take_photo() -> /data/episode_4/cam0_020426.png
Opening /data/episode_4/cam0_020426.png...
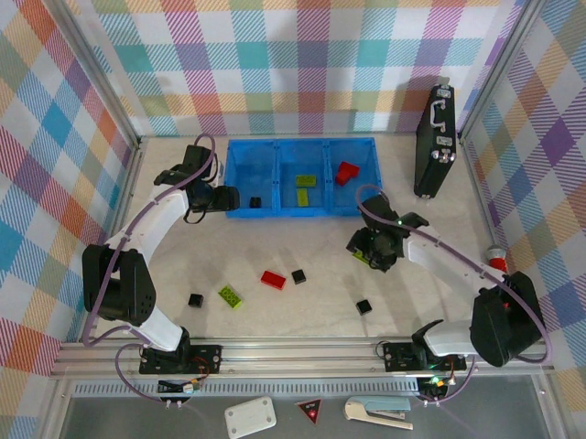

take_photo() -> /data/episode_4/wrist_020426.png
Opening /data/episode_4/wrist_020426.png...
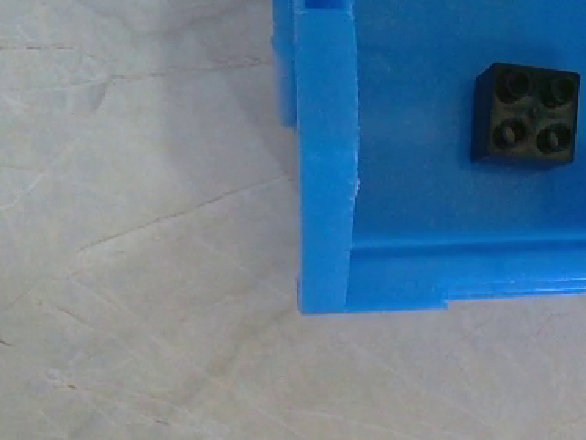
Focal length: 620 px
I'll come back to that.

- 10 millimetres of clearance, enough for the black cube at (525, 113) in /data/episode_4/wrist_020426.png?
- No
